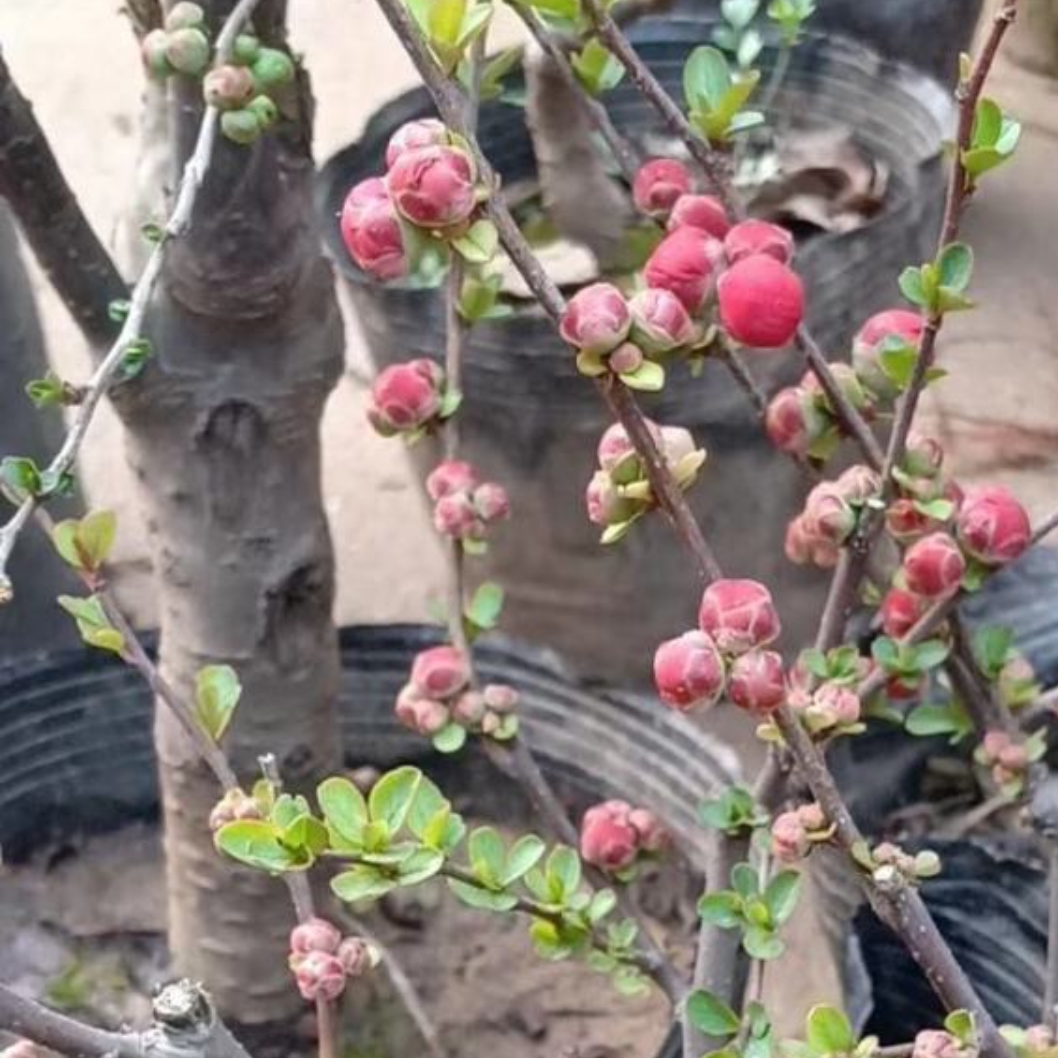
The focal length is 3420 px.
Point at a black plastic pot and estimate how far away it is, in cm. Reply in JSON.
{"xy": [566, 407], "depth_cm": 101.2}
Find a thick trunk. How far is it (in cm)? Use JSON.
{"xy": [229, 414], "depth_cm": 71.7}
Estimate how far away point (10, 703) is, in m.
0.852
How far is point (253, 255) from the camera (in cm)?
68.7
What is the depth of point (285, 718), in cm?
77.3
